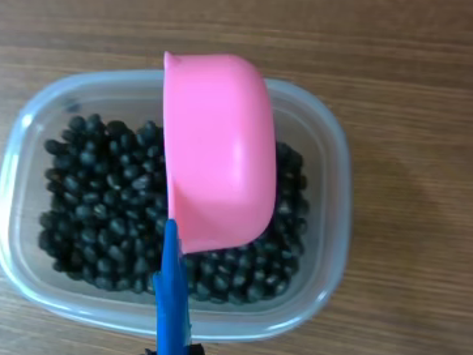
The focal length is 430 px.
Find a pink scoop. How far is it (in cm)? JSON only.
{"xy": [220, 153], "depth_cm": 12.5}
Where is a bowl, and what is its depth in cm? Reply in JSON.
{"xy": [122, 94], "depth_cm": 21.0}
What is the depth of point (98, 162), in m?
0.22
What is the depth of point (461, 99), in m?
0.25
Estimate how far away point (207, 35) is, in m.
0.28
